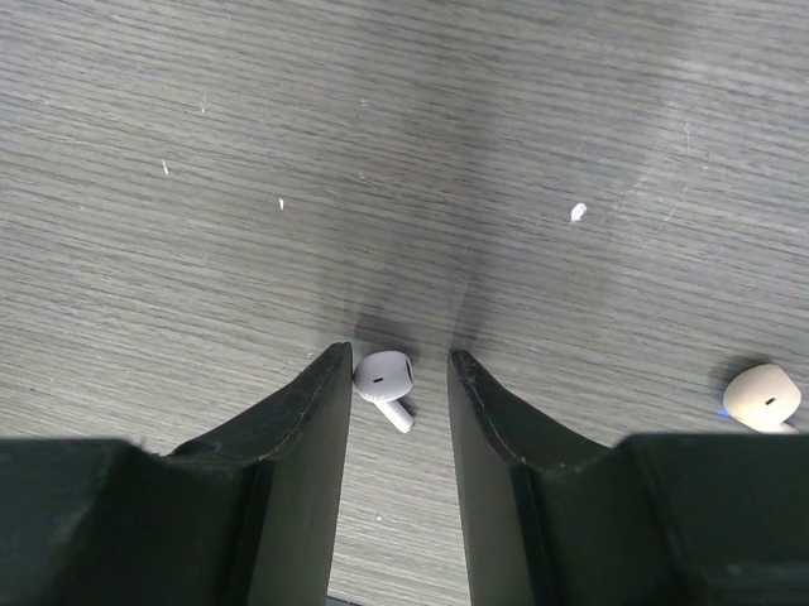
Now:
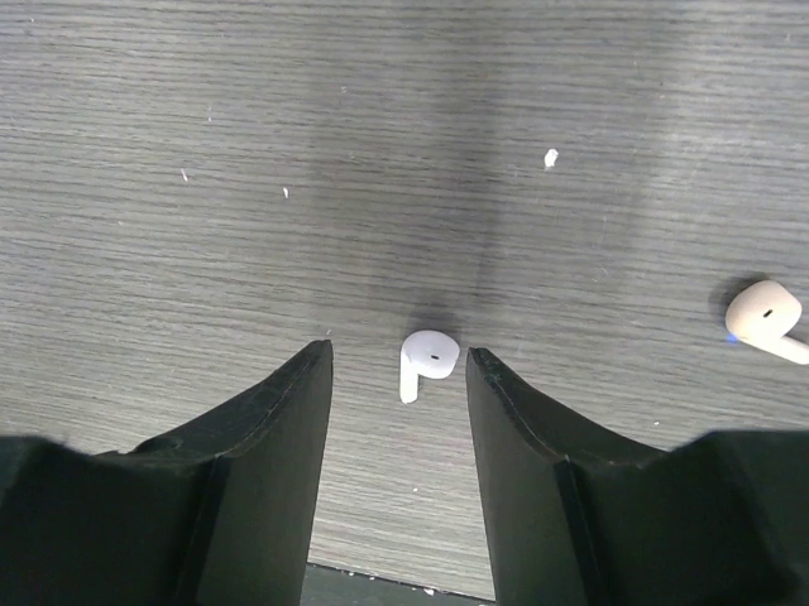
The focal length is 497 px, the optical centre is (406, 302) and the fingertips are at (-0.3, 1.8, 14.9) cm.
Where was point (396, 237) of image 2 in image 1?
[398, 269]
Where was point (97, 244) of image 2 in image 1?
[52, 227]
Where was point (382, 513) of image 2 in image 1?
[341, 537]
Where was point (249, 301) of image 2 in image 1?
[225, 312]
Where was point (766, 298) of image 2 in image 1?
[768, 382]
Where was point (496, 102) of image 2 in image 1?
[530, 145]
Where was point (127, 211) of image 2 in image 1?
[91, 196]
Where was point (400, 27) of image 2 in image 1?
[438, 45]
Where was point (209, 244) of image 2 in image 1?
[185, 246]
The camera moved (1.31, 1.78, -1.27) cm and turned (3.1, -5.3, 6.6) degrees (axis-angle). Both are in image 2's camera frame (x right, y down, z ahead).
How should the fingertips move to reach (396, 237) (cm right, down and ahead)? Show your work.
Match in image 1: (398, 269)
Lens distortion: small
With the camera's turn undone = (398, 269) rotated by (-3.1, 5.3, -6.6) degrees = (442, 294)
Shift in y = 294 - 237 = 57 px
Pixels from centre = 294 - 302 = -8 px
Depth = (focal length * move down - pixels from centre * move ahead) / shift = (497 * 1.78 - (-8) * (-1.27)) / 57 = (884.66 - 10.16) / 57 = 874.5 / 57 = 15.3 cm
Right of the camera = (x - centre x) * depth / focal length = (396 - 406) * 15.3 / 497 = -0.3 cm
Down from the camera = (y - centre y) * depth / focal length = (237 - 302) * 15.3 / 497 = -2.0 cm
From the fingertips = (right, down, depth) - fingertips = (-0.3, -2.0, 15.3) - (-0.3, 1.8, 14.9) = (0.0, -3.8, 0.4) cm
Would closing now pinch that exact spot? no
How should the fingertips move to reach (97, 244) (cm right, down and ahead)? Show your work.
Match in image 1: (52, 227)
Lens distortion: small
With the camera's turn undone = (52, 227) rotated by (-3.1, 5.3, -6.6) degrees = (114, 294)
Shift in y = 294 - 244 = 50 px
Pixels from centre = 294 - 302 = -8 px
Depth = (focal length * move down - pixels from centre * move ahead) / shift = (497 * 1.78 - (-8) * (-1.27)) / 50 = (884.66 - 10.16) / 50 = 874.5 / 50 = 17.5 cm
Right of the camera = (x - centre x) * depth / focal length = (97 - 406) * 17.5 / 497 = -10.9 cm
Down from the camera = (y - centre y) * depth / focal length = (244 - 302) * 17.5 / 497 = -2.0 cm
From the fingertips = (right, down, depth) - fingertips = (-10.9, -2.0, 17.5) - (-0.3, 1.8, 14.9) = (-10.6, -3.8, 2.6) cm
Would closing now pinch that exact spot? no
